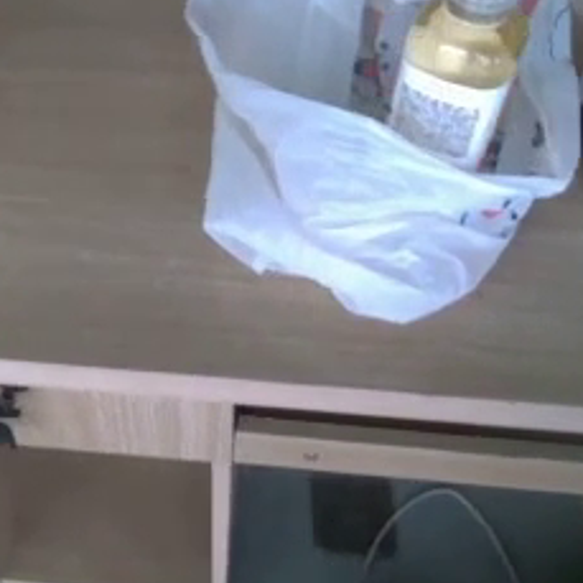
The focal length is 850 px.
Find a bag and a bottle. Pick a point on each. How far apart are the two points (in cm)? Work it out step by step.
Bag: at (339, 207), depth ≈ 46.1 cm
Bottle: at (472, 29), depth ≈ 42.7 cm
Gap in the image plane ≈ 10.5 cm
Depth gap = 46.1 - 42.7 = 3.4 cm
Straight-line distance = sqrt(gap in the image plane^2 + depth gap^2) = sqrt(10.5^2 + 3.4^2) = 11.0 cm
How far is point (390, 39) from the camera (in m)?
0.63
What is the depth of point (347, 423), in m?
0.56
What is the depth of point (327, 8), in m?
0.61
